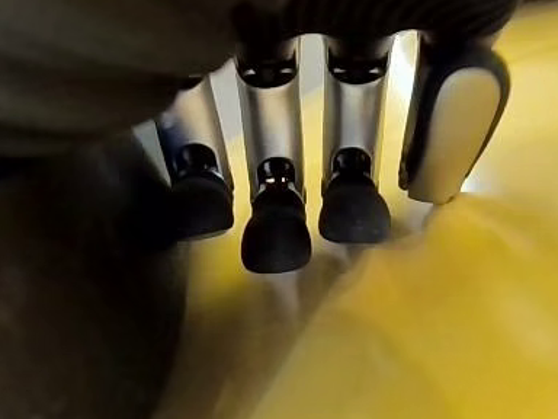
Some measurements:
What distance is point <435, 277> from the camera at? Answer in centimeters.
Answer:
11.8 centimeters
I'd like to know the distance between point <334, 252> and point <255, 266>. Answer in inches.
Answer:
1.7 inches
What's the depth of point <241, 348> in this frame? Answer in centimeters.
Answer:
12.6 centimeters
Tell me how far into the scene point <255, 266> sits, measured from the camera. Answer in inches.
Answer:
4.0 inches
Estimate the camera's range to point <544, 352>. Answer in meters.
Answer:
0.095 meters
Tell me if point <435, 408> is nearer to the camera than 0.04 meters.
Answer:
no
